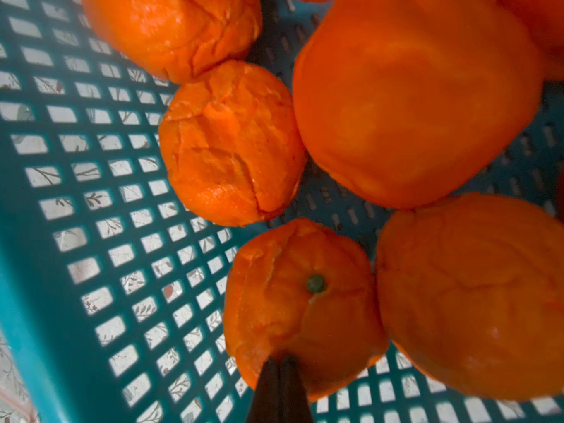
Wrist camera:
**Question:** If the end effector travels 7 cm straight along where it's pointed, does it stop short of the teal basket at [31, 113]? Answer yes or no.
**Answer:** no

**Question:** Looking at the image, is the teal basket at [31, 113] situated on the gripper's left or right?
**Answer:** left

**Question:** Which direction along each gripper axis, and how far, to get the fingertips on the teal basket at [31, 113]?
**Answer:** left: 8.6 cm, up: 7.5 cm and forward: 3.6 cm

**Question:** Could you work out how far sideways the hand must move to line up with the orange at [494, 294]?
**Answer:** right: 5.8 cm

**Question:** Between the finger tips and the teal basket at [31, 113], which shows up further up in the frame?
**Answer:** the teal basket at [31, 113]

